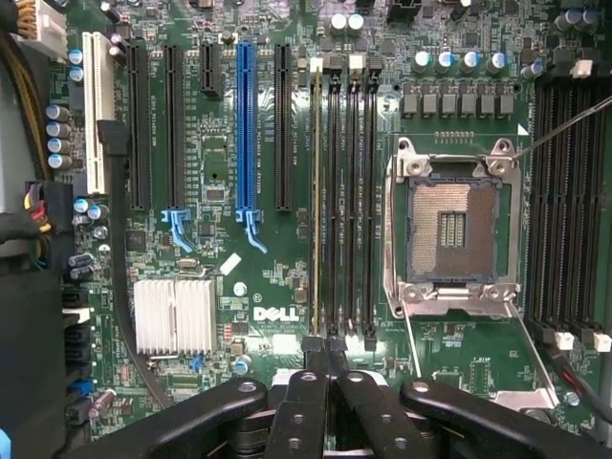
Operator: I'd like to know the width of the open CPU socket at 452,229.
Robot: 5.1 centimeters
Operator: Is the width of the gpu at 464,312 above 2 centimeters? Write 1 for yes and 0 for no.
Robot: no gpu in this image
